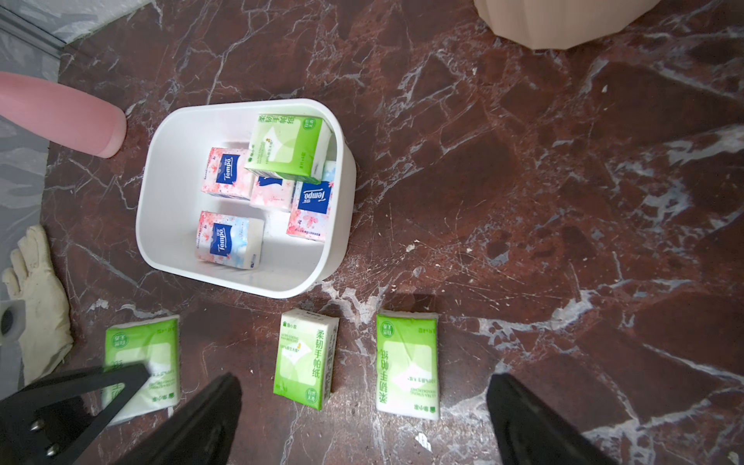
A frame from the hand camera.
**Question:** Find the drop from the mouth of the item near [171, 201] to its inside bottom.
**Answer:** roughly 6.3 centimeters

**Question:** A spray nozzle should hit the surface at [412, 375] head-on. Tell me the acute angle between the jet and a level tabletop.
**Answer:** roughly 87 degrees

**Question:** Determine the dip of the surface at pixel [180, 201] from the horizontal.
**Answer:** roughly 86 degrees

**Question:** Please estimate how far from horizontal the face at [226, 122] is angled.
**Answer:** roughly 82 degrees

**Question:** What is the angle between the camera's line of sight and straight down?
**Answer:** roughly 19 degrees

